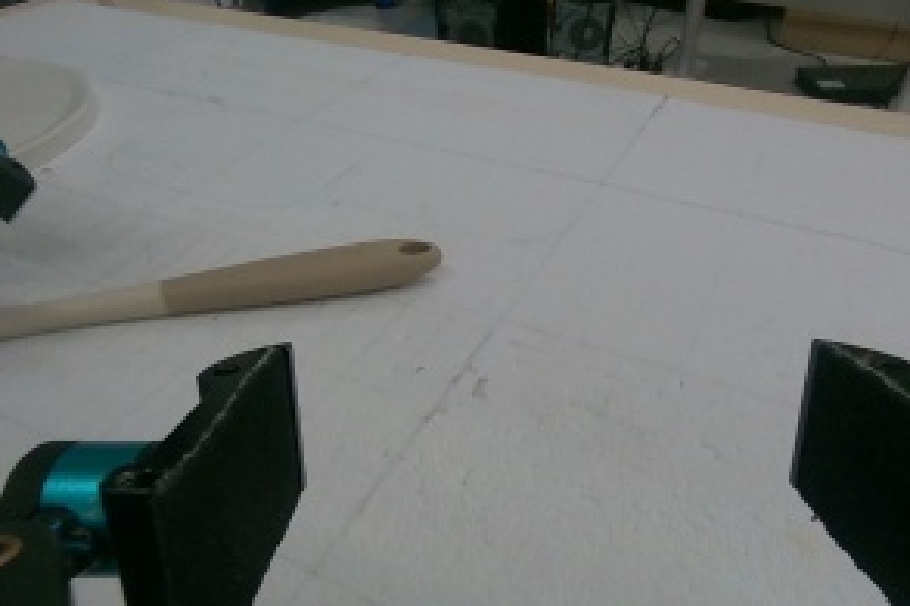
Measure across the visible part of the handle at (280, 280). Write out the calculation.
Actual size ≈ 11.6 cm
Endpoints: (163, 300), (438, 254)
Size in the image = √((438 − 163)² + (300 − 254)²) = 279 px
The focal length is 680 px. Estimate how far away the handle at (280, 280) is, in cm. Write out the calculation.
Distance from the camera = focal length × actual size ÷ size in the image = 680 × 11.6 ÷ 279 = 28.3 cm
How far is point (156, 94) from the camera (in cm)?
46.5
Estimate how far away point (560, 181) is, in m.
0.361
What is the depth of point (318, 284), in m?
0.282
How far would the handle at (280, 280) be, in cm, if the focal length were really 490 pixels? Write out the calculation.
Distance from the camera = focal length × actual size ÷ size in the image = 490 × 11.6 ÷ 279 = 20.4 cm
